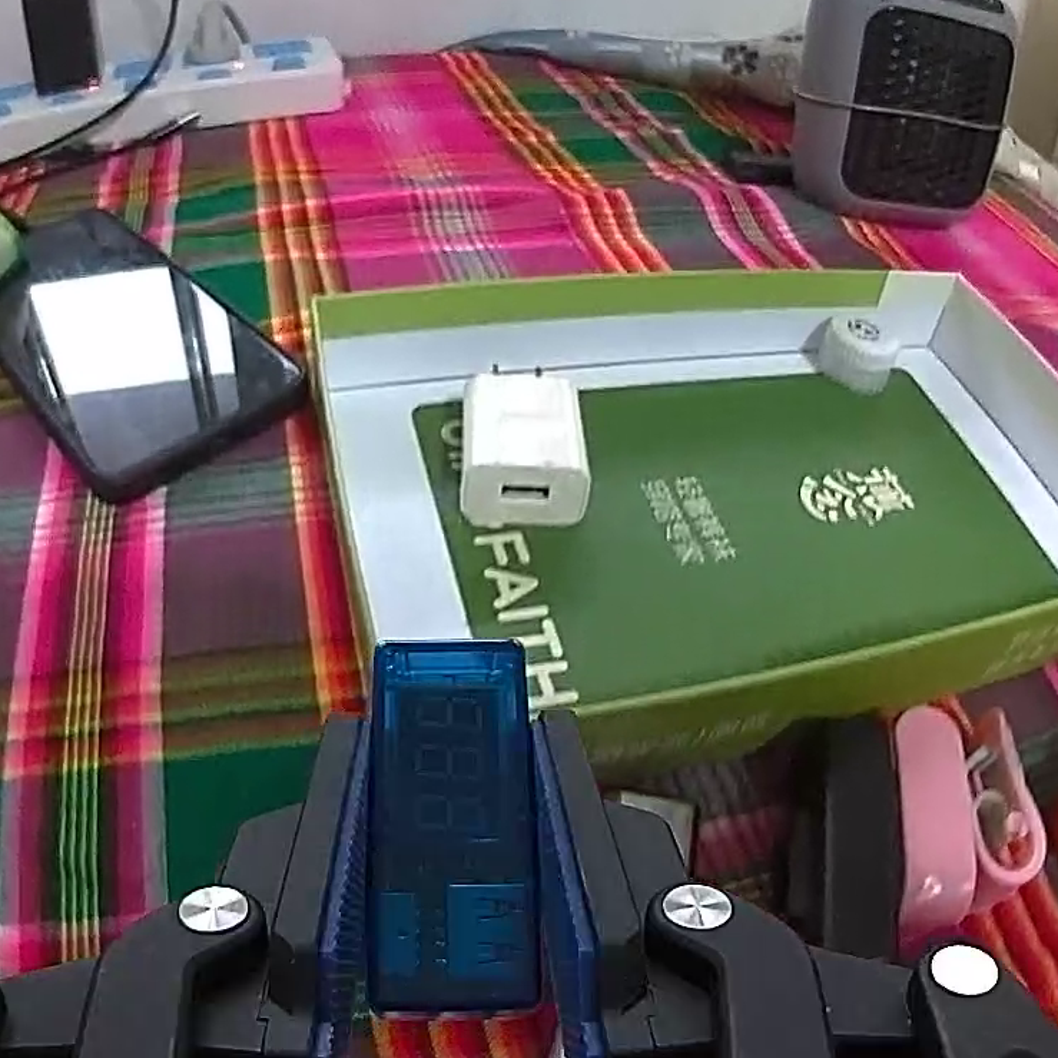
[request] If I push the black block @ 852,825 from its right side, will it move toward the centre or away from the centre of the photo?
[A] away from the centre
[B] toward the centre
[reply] B
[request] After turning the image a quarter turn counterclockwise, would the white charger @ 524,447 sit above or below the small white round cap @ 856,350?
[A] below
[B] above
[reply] A
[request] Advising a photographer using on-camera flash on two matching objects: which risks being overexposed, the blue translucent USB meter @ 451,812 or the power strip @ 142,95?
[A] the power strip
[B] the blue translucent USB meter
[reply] B
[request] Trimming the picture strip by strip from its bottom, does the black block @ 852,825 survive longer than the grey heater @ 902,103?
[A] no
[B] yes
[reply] A
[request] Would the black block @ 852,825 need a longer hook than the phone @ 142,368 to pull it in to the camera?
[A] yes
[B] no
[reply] B
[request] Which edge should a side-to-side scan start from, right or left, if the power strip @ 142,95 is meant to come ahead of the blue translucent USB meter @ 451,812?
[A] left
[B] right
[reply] A
